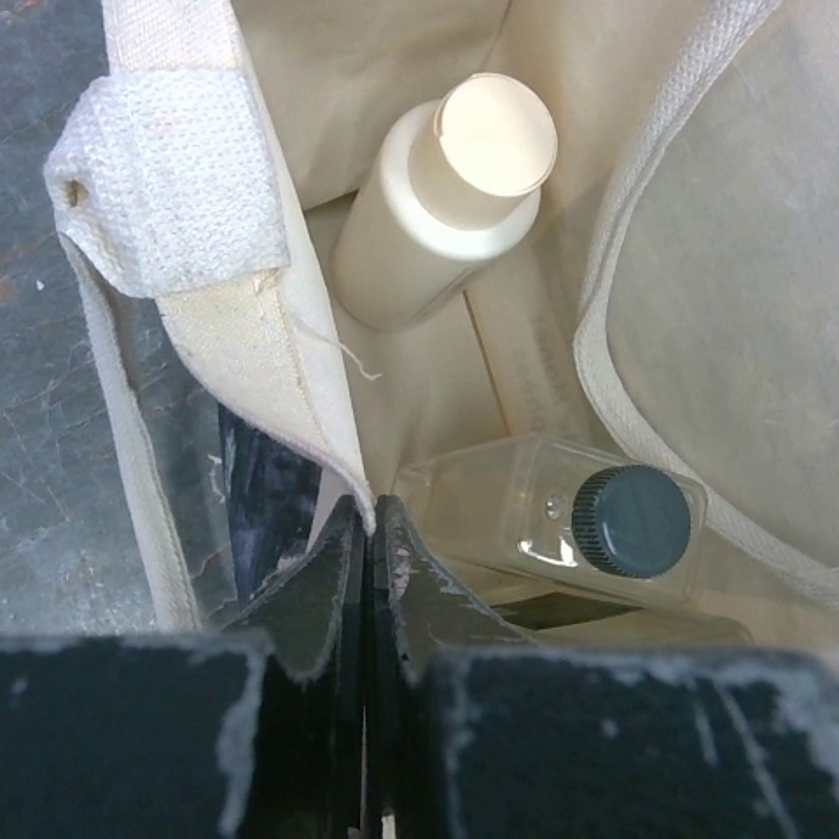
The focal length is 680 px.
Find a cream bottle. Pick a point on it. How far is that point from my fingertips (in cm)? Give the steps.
Where the fingertips would meet: at (370, 506), depth ≈ 14.9 cm
Cream bottle: at (450, 196), depth ≈ 25.5 cm
Forward = object depth - fingertip depth = 25.5 - 14.9 = 10.6 cm
Right of the fingertips ≈ 2.8 cm
Down from the fingertips ≈ -10.2 cm
Distance = √(forward² + right² + down²) = √(10.6² + 2.8² + (-10.2)²) = 15.0 cm
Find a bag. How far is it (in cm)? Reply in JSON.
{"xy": [722, 261], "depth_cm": 23.8}
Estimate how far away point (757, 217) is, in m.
0.22
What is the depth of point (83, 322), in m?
0.35
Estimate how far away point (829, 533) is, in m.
0.22
